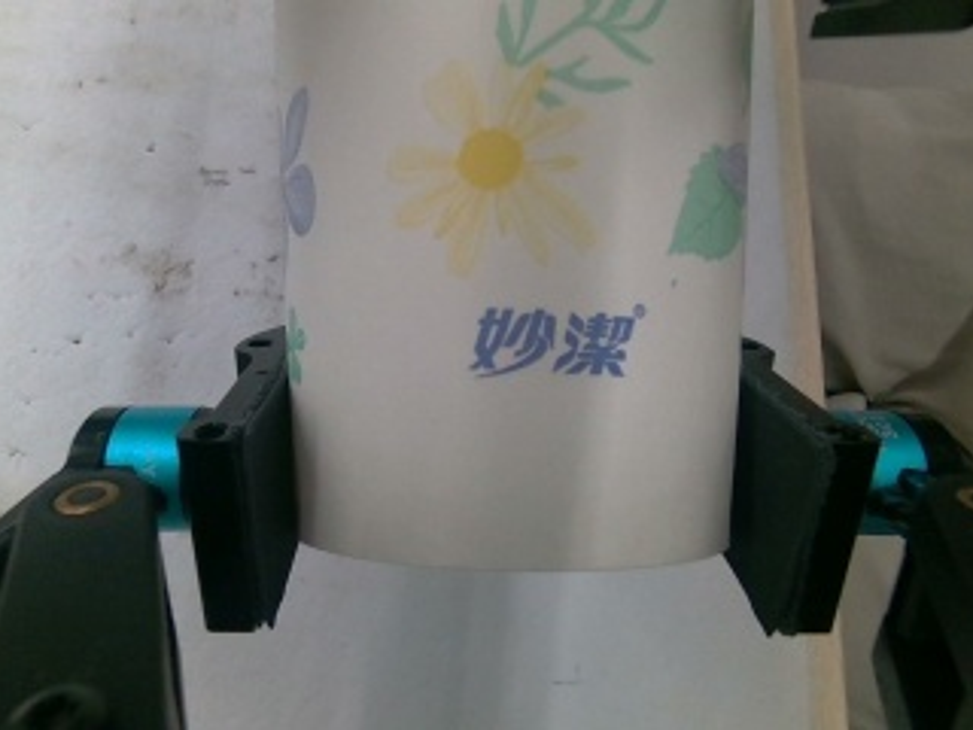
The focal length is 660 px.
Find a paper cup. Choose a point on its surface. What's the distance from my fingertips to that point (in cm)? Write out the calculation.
Where the fingertips would meet: pixel (494, 408), depth ≈ 11.4 cm
Paper cup: pixel (512, 129), depth ≈ 5.6 cm
Ahead = object depth - fingertip depth = 5.6 - 11.4 = -5.8 cm
Right of the fingertips ≈ -0.3 cm
Down from the fingertips ≈ -2.8 cm
Straight-line distance = √(ahead² + right² + down²) = √((-5.8)² + (-0.3)² + (-2.8)²) = 6.4 cm
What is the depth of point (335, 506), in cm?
6.5
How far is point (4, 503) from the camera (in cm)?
17.1
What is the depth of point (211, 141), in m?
0.190
